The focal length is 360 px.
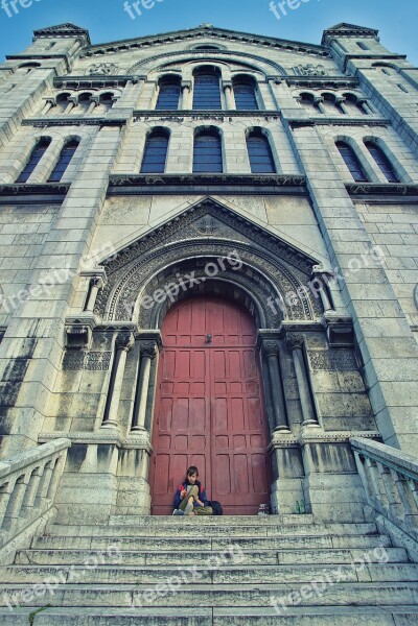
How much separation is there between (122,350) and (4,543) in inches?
153

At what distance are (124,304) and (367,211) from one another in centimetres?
735

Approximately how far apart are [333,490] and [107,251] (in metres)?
7.14

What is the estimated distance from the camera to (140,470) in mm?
6379

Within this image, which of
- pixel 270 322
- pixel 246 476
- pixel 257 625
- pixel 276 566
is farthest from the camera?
pixel 270 322

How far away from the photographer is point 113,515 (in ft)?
18.7

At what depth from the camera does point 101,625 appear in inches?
124

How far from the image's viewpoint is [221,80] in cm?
1702

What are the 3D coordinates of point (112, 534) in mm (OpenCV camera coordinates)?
(-1392, 3197, 5113)

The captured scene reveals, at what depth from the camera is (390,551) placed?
4.44 metres

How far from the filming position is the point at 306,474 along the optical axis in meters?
6.15

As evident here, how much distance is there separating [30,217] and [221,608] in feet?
32.6

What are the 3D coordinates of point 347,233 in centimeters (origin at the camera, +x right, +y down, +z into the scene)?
(348, -201, 892)

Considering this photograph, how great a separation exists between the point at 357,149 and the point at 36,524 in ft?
46.1

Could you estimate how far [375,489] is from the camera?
5.48 metres

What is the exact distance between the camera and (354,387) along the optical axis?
6969mm

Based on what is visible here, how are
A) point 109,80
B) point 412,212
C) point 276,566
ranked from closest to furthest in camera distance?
point 276,566 → point 412,212 → point 109,80

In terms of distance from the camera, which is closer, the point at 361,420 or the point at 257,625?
the point at 257,625

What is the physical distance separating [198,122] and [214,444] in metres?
12.3

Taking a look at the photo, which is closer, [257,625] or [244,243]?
[257,625]

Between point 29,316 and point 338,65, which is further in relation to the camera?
point 338,65

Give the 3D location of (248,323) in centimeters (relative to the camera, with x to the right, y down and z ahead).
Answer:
(101, 28, 914)

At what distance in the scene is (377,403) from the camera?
6.44 m
